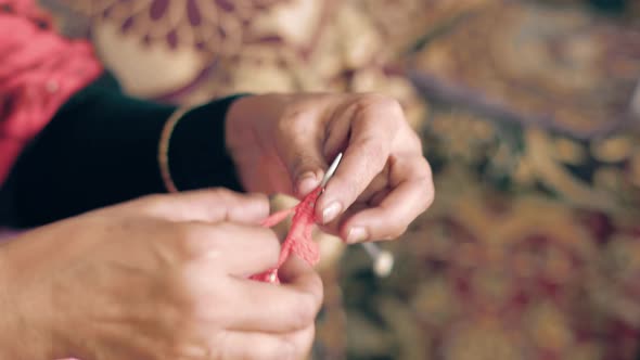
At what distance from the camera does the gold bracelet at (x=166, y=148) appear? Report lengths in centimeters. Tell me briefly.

Somewhere near 40 cm.

